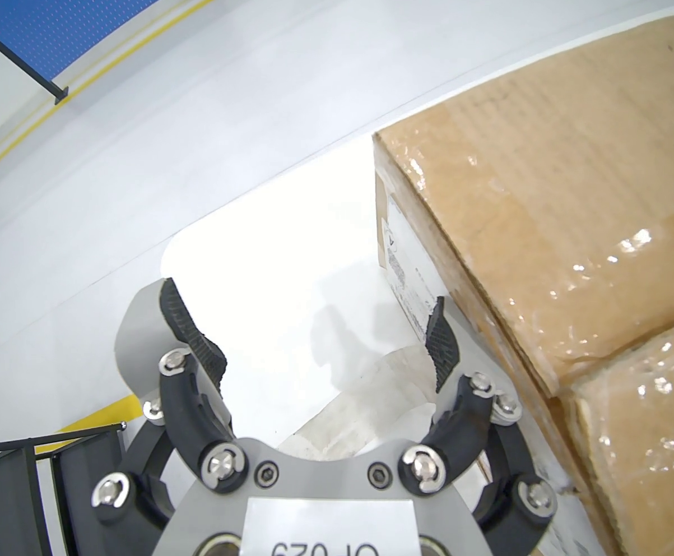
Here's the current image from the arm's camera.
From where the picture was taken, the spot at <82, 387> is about 103.3 cm away.
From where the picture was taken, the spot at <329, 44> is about 132.9 cm away.
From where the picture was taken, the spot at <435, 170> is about 10.7 cm away.
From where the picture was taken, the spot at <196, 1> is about 176.2 cm away.
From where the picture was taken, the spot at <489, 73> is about 108.6 cm away.
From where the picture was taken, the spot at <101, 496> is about 5.8 cm away.
